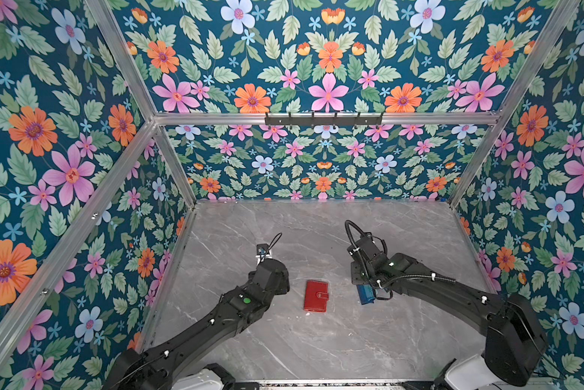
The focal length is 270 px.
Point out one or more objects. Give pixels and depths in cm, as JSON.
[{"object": "red leather card holder", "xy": [316, 293], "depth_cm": 93.2}]
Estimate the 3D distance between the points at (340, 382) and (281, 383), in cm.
16.9
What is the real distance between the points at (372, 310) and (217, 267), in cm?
58.4
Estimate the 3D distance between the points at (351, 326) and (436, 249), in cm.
46.5
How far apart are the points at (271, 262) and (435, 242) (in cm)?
73.8
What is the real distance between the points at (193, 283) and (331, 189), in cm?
67.9
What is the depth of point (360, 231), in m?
0.759
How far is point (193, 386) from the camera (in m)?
0.558
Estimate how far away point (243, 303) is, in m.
0.594
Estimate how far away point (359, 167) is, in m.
1.134
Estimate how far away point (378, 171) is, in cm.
115.2
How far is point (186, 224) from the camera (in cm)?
122.3
